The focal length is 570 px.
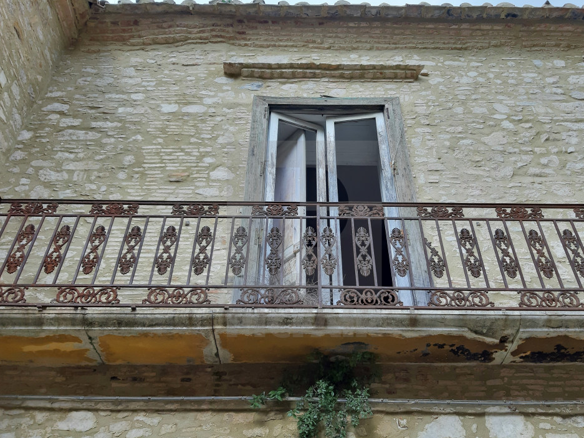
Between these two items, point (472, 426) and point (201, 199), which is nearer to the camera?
point (472, 426)

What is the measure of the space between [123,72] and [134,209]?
2.70 m

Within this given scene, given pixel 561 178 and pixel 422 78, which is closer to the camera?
pixel 561 178

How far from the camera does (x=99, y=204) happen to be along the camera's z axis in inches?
176

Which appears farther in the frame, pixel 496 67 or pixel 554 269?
pixel 496 67

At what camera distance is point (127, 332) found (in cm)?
377

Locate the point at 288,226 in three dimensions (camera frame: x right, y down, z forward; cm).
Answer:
(-3, 7, 505)

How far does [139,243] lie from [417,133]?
9.94 ft

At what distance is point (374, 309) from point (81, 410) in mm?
2075

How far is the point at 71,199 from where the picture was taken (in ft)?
16.7

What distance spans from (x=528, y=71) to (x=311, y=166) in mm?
2783

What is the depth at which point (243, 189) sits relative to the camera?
5324 millimetres

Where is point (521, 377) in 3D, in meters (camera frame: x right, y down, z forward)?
(1.59, 1.10, 3.94)

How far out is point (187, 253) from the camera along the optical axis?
15.7 feet

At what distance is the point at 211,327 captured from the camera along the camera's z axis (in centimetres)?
373

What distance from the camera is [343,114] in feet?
20.3

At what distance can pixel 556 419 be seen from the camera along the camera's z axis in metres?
3.71

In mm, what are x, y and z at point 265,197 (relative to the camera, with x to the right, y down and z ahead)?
(-244, -205, 5340)

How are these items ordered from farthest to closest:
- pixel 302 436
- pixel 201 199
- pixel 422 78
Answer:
1. pixel 422 78
2. pixel 201 199
3. pixel 302 436

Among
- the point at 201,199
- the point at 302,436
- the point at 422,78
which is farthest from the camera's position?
the point at 422,78

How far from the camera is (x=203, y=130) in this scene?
5916mm

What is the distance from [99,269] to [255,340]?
1.60 m

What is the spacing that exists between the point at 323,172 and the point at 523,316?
2428mm
